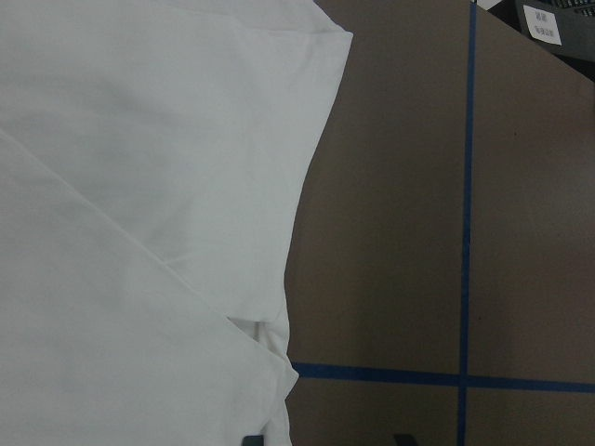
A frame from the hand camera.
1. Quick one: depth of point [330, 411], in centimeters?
31.0
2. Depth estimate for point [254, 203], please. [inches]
11.9
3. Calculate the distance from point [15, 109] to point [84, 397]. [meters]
0.163
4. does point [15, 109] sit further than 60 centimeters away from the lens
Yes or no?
no
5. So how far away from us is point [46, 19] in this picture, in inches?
10.0
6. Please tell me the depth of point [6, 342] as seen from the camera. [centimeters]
21.9
